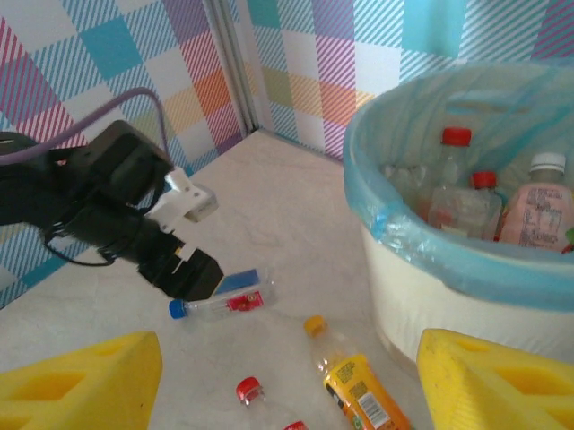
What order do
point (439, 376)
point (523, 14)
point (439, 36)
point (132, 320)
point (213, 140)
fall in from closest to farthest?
point (439, 376), point (523, 14), point (439, 36), point (132, 320), point (213, 140)

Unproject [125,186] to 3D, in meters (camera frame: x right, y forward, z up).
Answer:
(-0.152, 0.338, 0.028)

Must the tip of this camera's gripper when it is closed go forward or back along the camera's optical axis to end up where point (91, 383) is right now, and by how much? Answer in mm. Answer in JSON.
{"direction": "back", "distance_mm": 28}

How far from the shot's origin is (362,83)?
2.063 ft

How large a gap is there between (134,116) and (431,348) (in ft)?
2.56

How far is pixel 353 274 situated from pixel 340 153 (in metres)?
0.32

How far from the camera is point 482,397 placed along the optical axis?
6.5 centimetres

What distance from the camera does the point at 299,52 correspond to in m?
0.69

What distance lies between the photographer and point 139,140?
333mm

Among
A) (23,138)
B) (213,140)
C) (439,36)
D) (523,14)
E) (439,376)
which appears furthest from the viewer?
(213,140)

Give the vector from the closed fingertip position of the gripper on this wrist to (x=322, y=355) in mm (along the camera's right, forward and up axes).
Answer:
(51, 376, -150)

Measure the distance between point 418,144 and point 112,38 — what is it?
1.917 feet

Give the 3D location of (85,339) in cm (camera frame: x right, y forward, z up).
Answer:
(-32.2, 57.1, -20.1)

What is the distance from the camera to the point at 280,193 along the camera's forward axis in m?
0.73

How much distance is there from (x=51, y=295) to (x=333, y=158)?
2.086 ft

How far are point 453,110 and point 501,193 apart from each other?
12.1 cm

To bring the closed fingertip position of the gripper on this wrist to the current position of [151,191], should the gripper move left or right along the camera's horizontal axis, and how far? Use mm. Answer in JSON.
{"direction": "left", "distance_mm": 136}

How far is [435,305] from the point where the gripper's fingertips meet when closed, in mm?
238

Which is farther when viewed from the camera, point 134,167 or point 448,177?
point 448,177

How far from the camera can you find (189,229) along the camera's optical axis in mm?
707

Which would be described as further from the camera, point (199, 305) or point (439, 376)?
point (199, 305)

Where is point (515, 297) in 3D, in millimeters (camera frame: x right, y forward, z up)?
(149, 224, -52)

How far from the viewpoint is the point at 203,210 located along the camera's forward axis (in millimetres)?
439

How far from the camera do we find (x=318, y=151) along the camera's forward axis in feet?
2.75

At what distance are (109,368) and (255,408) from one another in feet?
1.45

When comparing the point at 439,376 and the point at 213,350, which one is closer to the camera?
the point at 439,376

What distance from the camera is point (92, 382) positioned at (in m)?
0.07
